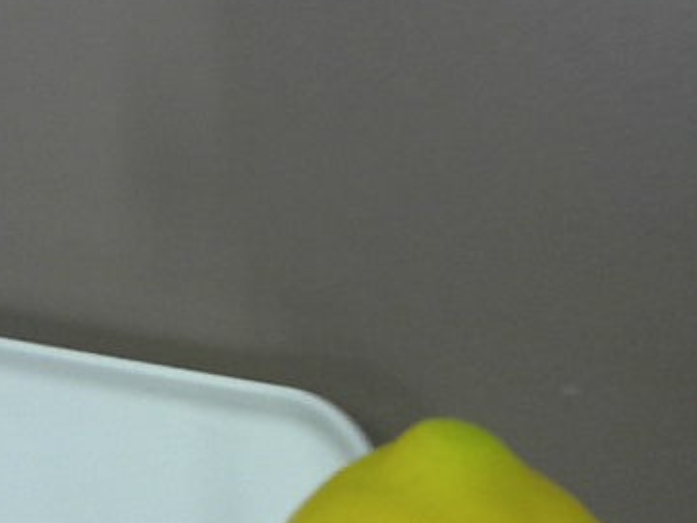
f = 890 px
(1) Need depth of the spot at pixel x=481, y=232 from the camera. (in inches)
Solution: 10.5 inches.
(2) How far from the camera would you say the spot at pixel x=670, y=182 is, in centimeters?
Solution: 25.2 centimeters from the camera.
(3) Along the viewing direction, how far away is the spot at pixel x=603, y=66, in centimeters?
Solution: Looks like 25.8 centimeters.
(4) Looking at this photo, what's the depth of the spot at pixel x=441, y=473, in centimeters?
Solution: I'd estimate 13.9 centimeters.
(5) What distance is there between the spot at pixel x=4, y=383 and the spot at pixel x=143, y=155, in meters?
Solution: My estimate is 0.092 meters.
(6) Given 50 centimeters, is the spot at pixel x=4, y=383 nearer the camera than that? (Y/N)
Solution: Y
